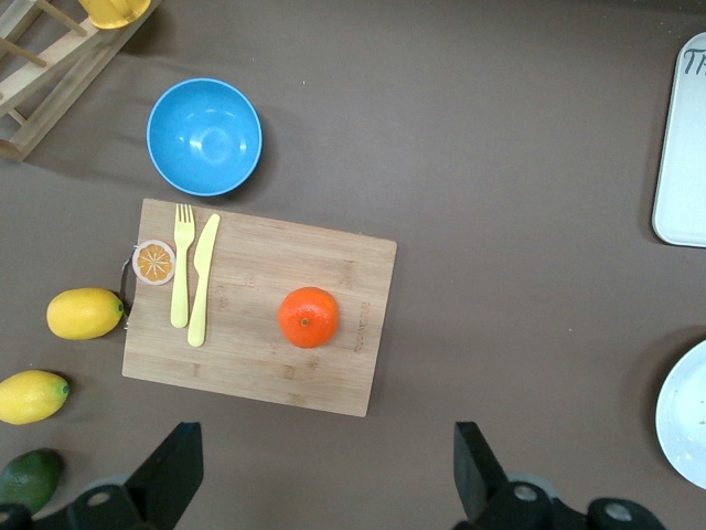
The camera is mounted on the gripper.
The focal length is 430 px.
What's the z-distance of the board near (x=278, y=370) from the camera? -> 0.564 meters
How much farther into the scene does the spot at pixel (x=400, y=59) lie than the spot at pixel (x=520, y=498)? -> 0.439 meters
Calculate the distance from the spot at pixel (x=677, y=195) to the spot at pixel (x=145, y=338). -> 0.721 meters
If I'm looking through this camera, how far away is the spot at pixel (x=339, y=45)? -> 0.539 meters
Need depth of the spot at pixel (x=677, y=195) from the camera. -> 0.552 meters
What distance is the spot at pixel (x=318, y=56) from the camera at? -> 0.541 meters
